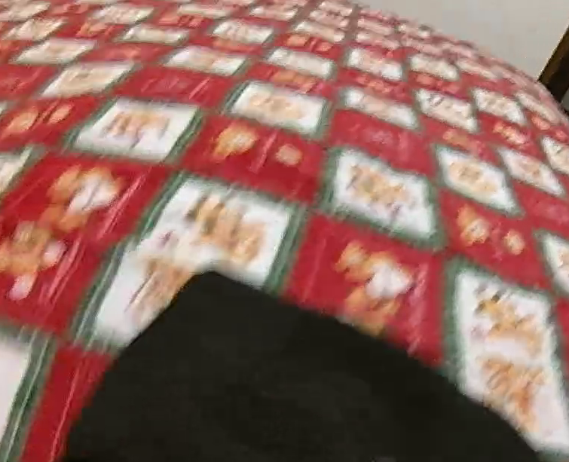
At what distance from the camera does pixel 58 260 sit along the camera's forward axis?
0.23 m

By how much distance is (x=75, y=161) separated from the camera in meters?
0.30

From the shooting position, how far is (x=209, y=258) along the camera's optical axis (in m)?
0.25

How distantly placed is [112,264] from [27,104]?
0.794 feet

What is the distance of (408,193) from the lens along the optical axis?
0.35 m

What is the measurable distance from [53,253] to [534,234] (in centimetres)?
37.1

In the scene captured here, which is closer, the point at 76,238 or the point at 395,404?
the point at 395,404

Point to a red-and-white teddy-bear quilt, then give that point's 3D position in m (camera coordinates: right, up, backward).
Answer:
(235, 158), at (-0.035, 0.052, -0.327)

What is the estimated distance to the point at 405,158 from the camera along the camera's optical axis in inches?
15.67

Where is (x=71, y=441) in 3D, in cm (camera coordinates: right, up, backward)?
(-7.0, -6.0, -12.4)

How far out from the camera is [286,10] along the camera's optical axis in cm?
82.1

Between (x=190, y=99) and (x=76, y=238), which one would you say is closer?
(x=76, y=238)

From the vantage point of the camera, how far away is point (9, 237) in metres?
0.23

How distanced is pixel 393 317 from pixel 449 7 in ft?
6.63

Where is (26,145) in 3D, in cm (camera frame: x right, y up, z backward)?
(-19.4, 7.6, -30.8)

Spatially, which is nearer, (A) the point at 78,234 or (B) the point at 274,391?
(B) the point at 274,391

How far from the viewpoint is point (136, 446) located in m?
0.12

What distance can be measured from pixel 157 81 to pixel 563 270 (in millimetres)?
397
